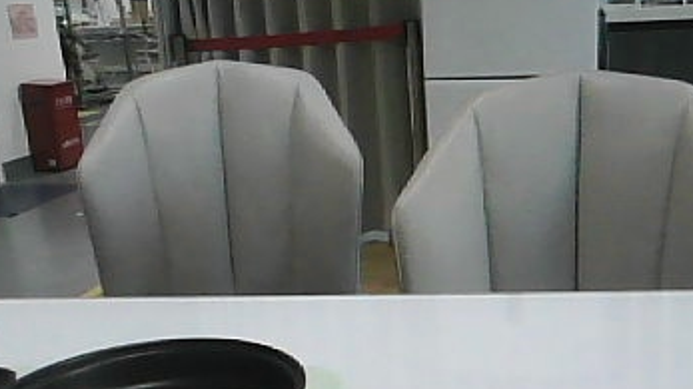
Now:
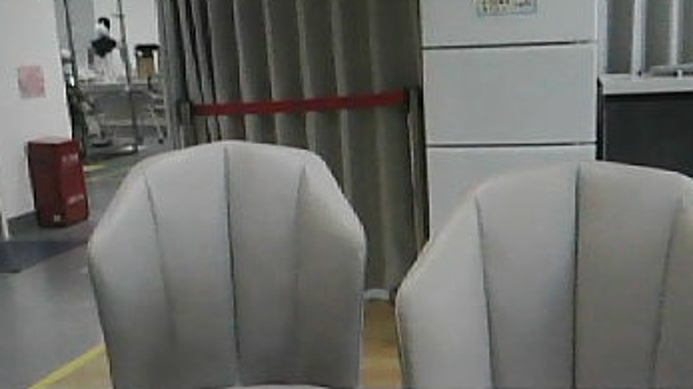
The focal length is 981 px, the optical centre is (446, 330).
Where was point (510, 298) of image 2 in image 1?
[510, 213]
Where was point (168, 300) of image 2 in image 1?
[161, 222]
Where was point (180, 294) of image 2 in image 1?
[173, 216]
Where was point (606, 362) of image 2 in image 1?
[609, 277]
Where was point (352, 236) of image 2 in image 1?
[348, 159]
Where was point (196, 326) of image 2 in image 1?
[190, 252]
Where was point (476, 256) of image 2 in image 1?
[475, 169]
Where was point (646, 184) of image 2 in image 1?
[650, 93]
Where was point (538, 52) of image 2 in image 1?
out of view
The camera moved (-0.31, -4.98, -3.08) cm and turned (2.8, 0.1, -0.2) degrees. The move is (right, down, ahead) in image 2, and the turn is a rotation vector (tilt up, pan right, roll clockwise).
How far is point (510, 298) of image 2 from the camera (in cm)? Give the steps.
In image 1: (510, 213)
Lens distortion: small
Without the rotation = (510, 213) rotated by (-2.8, -0.1, 0.2) degrees = (508, 262)
Shift in y = 262 - 298 = -36 px
Pixels from centre = 262 - 330 = -68 px
Depth = (focal length · move down - pixels from centre · move ahead) / shift = (981 · (-4.98) - (-68) · (-3.08)) / (-36) = (-4885.38 - 209.44) / (-36) = -5094.82 / (-36) = 141.5 cm
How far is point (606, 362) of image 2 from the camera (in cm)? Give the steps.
In image 1: (609, 277)
Lens distortion: small
Without the rotation = (609, 277) rotated by (-2.8, -0.1, 0.2) degrees = (607, 326)
Shift in y = 326 - 362 = -36 px
Pixels from centre = 326 - 330 = -4 px
Depth = (focal length · move down - pixels from centre · move ahead) / shift = (981 · (-4.98) - (-4) · (-3.08)) / (-36) = (-4885.38 - 12.32) / (-36) = -4897.7 / (-36) = 136.0 cm
